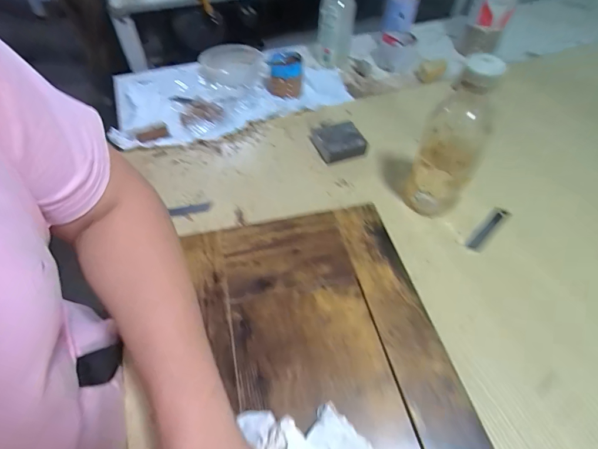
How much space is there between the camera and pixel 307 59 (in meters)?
0.805

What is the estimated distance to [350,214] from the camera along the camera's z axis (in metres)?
0.474

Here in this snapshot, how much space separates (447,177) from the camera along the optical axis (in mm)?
452

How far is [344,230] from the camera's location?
45.8 cm

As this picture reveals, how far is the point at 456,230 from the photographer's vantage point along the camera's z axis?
47.5 cm

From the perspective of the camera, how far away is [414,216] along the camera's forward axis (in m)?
0.497

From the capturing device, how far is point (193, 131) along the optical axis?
612 mm

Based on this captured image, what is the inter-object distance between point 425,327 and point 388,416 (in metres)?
0.100

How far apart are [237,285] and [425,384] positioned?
223 millimetres

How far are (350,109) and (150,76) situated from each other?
43.6cm

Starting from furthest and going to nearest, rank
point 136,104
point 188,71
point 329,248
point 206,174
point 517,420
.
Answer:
point 188,71 → point 136,104 → point 206,174 → point 329,248 → point 517,420

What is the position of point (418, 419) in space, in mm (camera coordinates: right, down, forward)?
(110, 180, 320)

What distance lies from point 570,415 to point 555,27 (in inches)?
44.44

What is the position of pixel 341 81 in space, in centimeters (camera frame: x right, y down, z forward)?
(8.9, -30.2, 73.4)

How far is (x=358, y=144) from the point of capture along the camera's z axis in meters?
0.553

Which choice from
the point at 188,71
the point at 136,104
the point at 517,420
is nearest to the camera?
the point at 517,420

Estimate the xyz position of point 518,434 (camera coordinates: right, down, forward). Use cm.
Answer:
(21.0, 20.0, 33.0)

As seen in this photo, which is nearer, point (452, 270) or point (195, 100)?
point (452, 270)

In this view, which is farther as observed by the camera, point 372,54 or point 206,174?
point 372,54

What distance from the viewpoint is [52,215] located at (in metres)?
0.238

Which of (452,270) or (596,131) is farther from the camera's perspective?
(596,131)

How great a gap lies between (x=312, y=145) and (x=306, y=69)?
0.923ft

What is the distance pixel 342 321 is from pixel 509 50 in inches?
41.29
